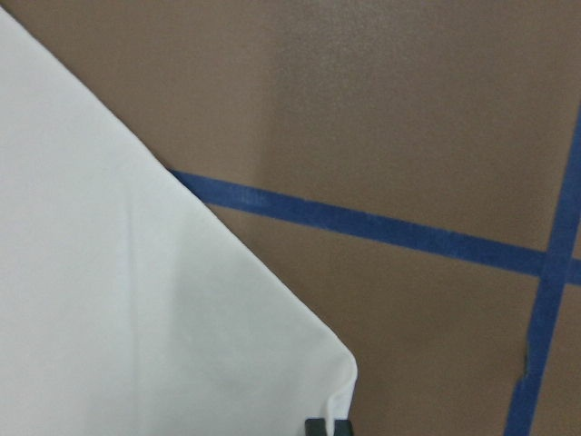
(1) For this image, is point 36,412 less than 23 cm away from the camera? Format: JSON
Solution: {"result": true}
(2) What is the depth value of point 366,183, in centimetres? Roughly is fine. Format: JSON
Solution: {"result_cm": 17}
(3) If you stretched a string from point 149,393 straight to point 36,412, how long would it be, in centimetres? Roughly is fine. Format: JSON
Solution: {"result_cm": 5}
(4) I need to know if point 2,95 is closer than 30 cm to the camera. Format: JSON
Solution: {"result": true}
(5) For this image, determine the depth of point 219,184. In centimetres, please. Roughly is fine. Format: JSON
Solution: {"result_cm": 17}
